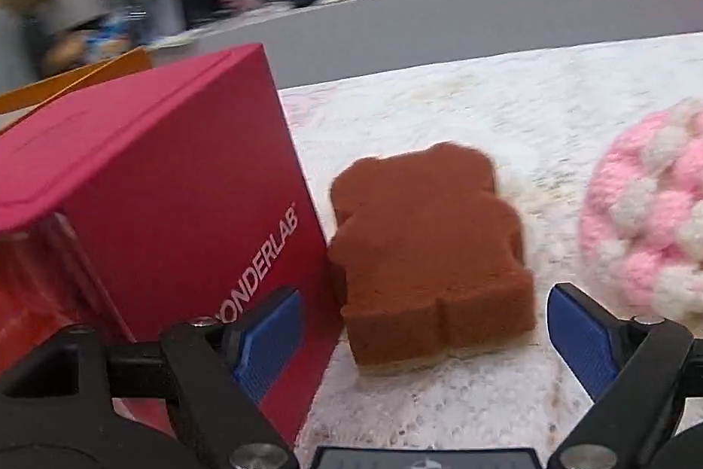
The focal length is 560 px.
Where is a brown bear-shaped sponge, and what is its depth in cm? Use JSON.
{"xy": [433, 278], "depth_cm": 19.2}
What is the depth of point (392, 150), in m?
0.361
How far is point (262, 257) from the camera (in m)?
0.170
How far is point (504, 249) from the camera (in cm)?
19.7
